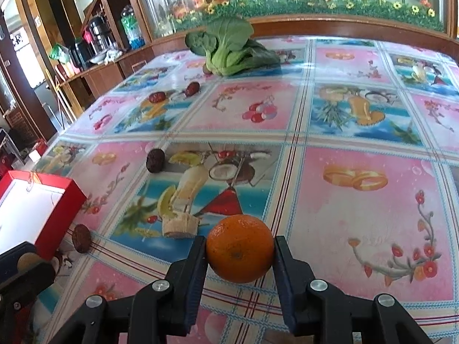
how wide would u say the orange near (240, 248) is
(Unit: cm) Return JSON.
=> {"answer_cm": 3.3}
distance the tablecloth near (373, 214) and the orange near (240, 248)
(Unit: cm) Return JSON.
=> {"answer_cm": 10.1}
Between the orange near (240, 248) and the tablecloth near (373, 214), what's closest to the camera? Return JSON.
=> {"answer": "orange"}
